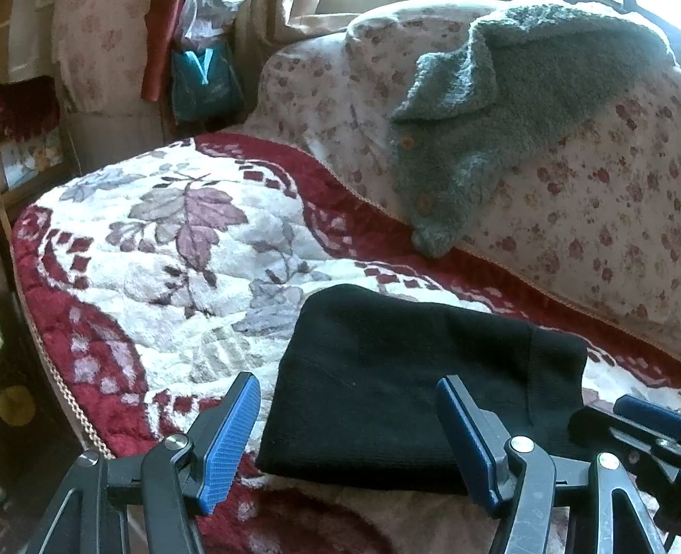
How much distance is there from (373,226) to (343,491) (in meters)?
0.41

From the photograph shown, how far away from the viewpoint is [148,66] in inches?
24.82

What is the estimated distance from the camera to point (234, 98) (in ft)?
2.70

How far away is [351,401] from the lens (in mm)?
183

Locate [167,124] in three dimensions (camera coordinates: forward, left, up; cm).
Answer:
(89.1, 58.2, 52.8)

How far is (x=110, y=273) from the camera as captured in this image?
273mm

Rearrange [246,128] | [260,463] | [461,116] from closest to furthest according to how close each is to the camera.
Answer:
[260,463] → [461,116] → [246,128]

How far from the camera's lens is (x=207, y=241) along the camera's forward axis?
1.156 ft

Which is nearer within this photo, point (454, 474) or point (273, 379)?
point (454, 474)

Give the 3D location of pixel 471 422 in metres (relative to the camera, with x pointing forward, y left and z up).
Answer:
(0.081, -0.038, -0.041)

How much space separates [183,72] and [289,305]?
28.16 inches

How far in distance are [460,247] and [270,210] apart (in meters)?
0.29

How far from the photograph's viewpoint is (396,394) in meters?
0.19

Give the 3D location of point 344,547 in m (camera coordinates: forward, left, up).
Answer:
(0.140, -0.002, -0.158)

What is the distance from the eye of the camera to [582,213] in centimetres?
39.6

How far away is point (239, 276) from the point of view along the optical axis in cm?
37.5

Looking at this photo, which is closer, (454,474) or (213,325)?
(454,474)

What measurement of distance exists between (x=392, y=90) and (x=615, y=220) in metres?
0.47

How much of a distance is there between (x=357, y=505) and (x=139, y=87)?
4.448 ft

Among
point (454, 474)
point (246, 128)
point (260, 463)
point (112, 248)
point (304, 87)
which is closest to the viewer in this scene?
point (454, 474)

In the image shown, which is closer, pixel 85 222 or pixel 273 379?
pixel 273 379

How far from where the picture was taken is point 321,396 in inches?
7.17

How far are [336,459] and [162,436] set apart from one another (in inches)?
6.38
